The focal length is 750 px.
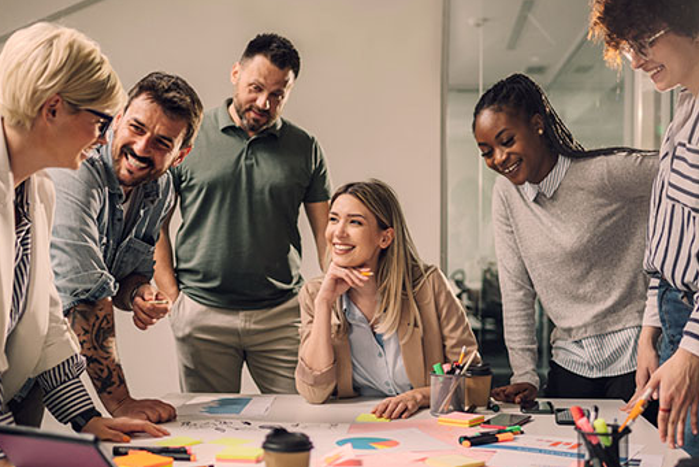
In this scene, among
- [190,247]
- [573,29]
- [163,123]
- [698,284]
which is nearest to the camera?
[698,284]

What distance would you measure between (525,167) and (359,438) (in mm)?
1052

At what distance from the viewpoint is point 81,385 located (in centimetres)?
149

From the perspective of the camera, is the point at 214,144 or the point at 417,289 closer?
the point at 417,289

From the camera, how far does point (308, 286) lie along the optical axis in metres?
2.17

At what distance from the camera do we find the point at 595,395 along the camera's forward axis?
2058 millimetres

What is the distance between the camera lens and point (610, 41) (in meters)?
1.70

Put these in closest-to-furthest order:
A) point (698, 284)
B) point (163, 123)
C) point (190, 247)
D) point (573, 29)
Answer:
point (698, 284), point (163, 123), point (190, 247), point (573, 29)

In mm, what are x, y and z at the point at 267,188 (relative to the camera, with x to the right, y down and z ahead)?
(-305, -167, 2787)

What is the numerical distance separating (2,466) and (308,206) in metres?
1.87

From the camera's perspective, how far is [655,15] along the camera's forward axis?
158 cm

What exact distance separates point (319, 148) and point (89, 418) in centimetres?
165

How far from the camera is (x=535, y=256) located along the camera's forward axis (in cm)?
216

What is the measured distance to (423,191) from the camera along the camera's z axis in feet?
12.4

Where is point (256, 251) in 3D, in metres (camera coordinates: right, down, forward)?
(-0.34, 0.07, 2.75)

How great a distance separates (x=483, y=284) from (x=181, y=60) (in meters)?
1.93

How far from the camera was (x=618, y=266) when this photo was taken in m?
2.07

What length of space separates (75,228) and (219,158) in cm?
102

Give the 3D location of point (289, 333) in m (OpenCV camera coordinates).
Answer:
(-0.22, 0.37, 2.78)

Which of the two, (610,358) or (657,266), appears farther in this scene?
(610,358)

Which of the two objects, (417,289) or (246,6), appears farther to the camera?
(246,6)

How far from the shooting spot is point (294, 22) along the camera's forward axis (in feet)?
12.8

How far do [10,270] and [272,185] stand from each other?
5.05 feet
